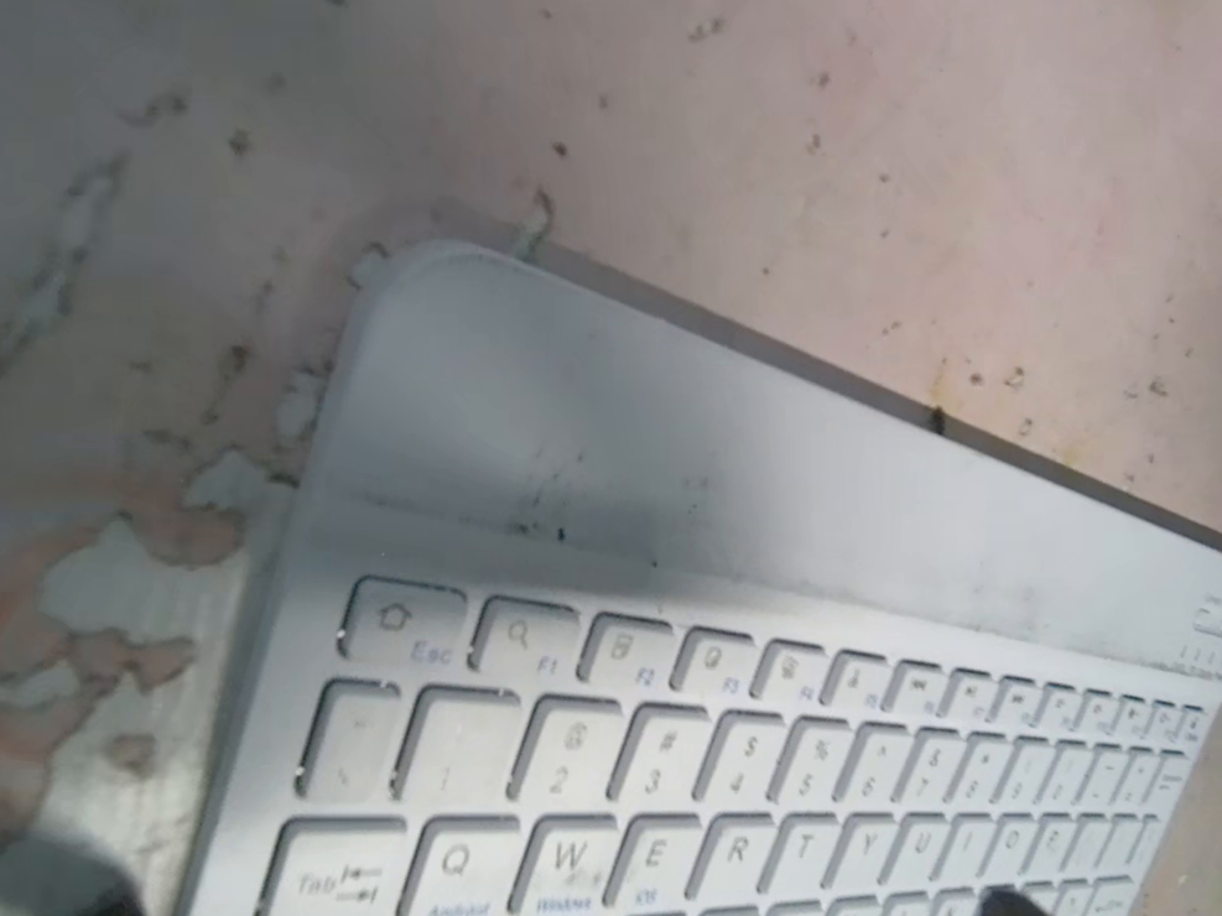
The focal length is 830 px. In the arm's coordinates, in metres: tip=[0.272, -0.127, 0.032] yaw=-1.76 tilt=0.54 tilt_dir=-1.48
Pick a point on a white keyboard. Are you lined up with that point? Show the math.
White keyboard: pixel (617, 825)
Spot straight below the gripper: (496, 802)
Offset right in the picture ≈ 0.019 m
Offset up in the picture ≈ -0.012 m
Picture right, in the arm's axes = (cos(yaw), sin(yaw)) = (cos(-1.76), sin(-1.76)) = (-0.188, -0.982)
Picture up, in the arm's axes = (-sin(yaw), cos(yaw)) = (0.982, -0.188)
Move = offset right × picture right + offset up × picture up = 0.019 × (-0.188, -0.982) + (-0.012) × (0.982, -0.188) = (-0.015, -0.016) m
New position = tip + move = (0.272, -0.127) + (-0.015, -0.016) = (0.257, -0.143) m
Length of the move = √((-0.015)² + (-0.016)²) = 0.022 m
Lined up (within 0.02 m)? 0.022 ≥ 0.02, so no
